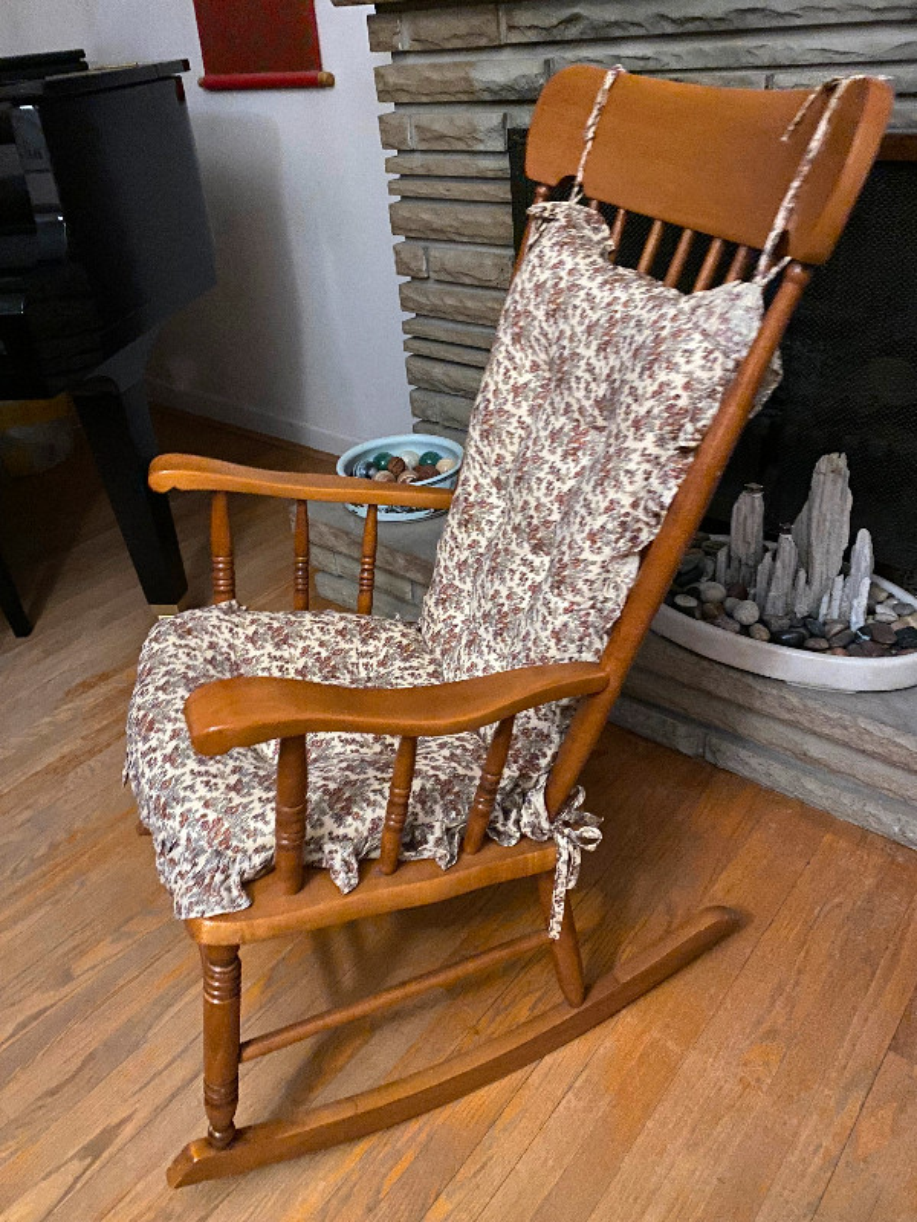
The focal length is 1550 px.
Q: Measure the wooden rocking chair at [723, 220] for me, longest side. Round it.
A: 1.3 m
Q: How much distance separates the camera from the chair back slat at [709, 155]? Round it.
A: 1.7 m
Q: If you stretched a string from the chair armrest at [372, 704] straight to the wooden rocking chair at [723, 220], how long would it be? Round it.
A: 0.6 m
